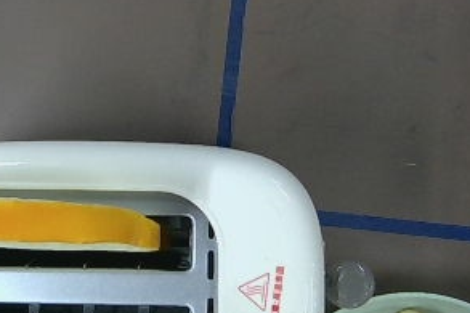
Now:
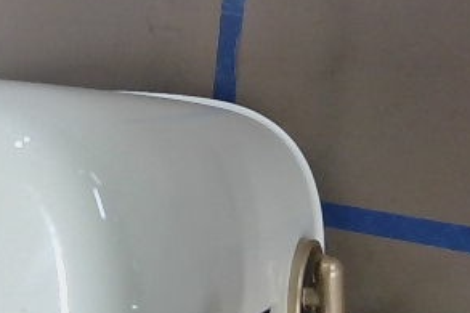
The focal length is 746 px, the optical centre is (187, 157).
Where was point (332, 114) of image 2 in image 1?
[292, 155]
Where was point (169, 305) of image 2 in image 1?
[322, 251]
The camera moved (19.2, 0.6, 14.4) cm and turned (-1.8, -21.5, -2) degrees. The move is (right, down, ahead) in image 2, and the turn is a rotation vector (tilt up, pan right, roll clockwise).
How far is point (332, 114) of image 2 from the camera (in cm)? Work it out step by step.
Same point in image 1: (292, 155)
Lens distortion: small
Without the rotation = (292, 155) rotated by (1.8, 21.5, 2) degrees = (610, 139)
Parallax in x = 610 - 332 = 278 px
Pixels from centre = 610 - 187 = 423 px
Depth = (focal length * move right - pixels from centre * move ahead) / parallax = (746 * 19.2 - 423 * 14.4) / 278 = (14323.2 - 6091.2) / 278 = 8232 / 278 = 29.6 cm
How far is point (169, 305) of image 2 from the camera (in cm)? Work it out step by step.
Same point in image 1: (322, 251)
Lens distortion: small
Without the rotation = (322, 251) rotated by (1.8, 21.5, 2) degrees = (644, 251)
Parallax in x = 644 - 169 = 475 px
Pixels from centre = 644 - 187 = 457 px
Depth = (focal length * move right - pixels from centre * move ahead) / parallax = (746 * 19.2 - 457 * 14.4) / 475 = (14323.2 - 6580.8) / 475 = 7742.4 / 475 = 16.3 cm
